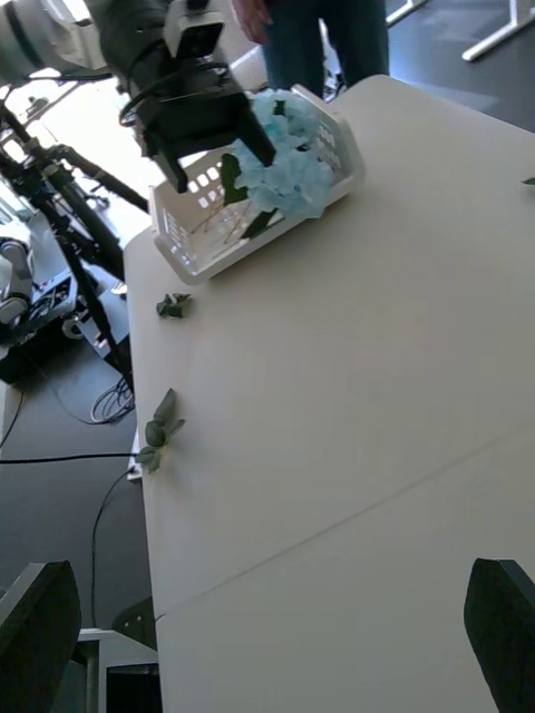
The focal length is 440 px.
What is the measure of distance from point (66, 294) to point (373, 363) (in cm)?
253.6

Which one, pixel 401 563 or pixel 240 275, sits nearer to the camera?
pixel 401 563

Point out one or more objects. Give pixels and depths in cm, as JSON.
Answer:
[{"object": "blue flowers", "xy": [292, 168], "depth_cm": 67.2}]

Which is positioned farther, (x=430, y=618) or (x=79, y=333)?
(x=79, y=333)

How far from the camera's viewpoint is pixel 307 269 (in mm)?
692

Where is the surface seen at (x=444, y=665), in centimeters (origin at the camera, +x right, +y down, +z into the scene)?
(14.1, 23.8, 33.4)

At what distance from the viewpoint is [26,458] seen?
212.1 centimetres

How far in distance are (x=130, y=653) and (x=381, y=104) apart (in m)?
1.106

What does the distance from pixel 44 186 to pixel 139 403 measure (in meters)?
0.733

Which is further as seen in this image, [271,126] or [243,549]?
[271,126]

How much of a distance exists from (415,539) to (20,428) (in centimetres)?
238.5

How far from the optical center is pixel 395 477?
43.7 centimetres

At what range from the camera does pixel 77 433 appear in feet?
6.676

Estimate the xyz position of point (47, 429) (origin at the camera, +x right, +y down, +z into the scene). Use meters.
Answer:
(-1.071, 0.358, 2.179)

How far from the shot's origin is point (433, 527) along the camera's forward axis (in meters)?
0.394

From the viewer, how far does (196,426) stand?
0.609 m

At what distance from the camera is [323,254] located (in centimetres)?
69.6

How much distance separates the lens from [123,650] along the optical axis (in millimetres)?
672
